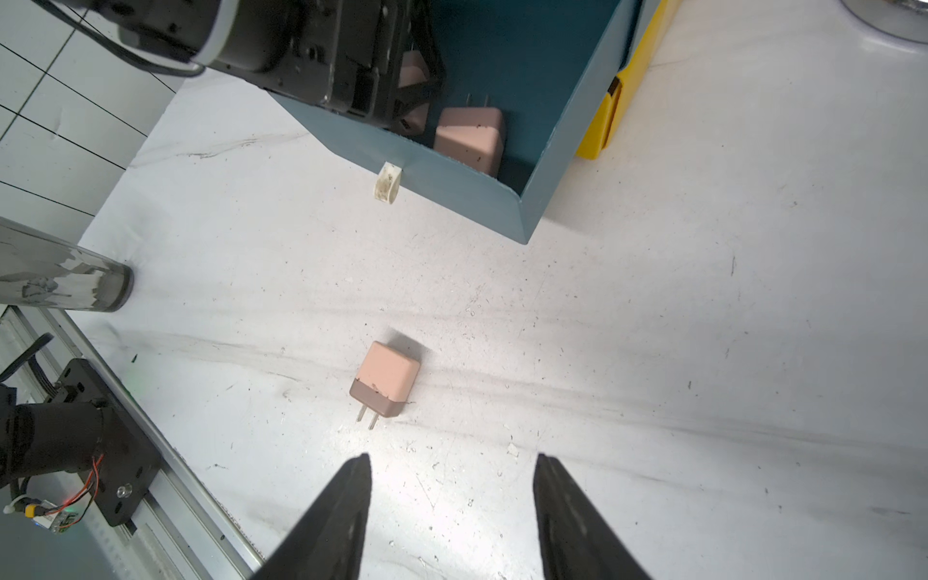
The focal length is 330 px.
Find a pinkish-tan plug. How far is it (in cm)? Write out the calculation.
Pixel: (388, 371)
Edges: (355, 376), (406, 401)
Size in the image = sqrt((406 - 355)^2 + (401 - 376)^2) = 57 px
Actual size: about 4.5 cm
Depth = focal length * actual size / size in the image = 330 * 4.5 / 57 = 26.1 cm
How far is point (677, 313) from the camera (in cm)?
23.5
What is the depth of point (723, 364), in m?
0.22
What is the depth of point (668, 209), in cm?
25.5
